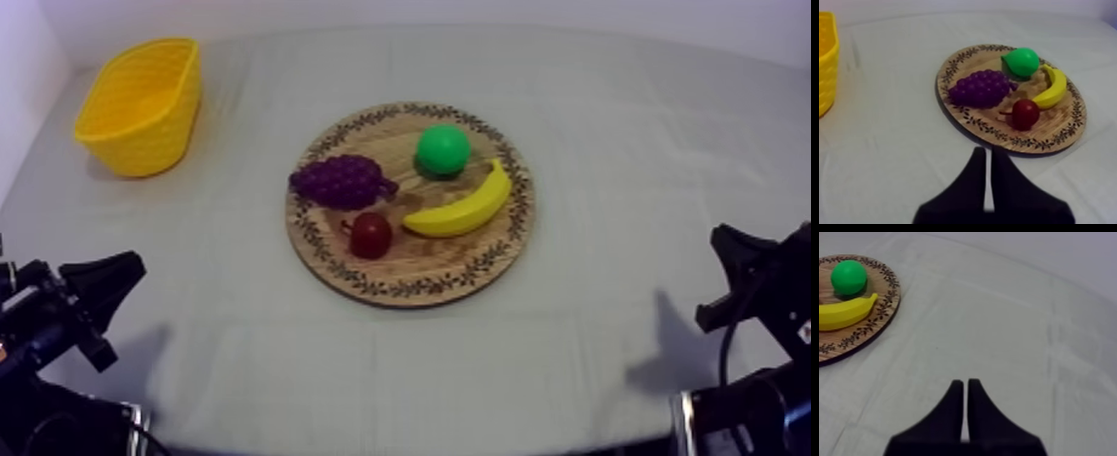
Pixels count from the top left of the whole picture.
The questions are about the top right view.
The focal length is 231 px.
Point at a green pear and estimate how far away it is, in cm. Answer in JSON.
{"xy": [1021, 61], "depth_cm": 49.4}
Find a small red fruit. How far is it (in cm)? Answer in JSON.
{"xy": [1025, 113], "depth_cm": 39.4}
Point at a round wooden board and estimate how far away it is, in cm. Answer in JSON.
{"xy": [1060, 134], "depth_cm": 41.8}
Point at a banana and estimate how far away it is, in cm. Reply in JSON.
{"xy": [1053, 87], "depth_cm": 46.9}
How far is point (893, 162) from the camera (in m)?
0.32
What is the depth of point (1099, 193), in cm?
34.6
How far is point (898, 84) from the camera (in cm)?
44.0
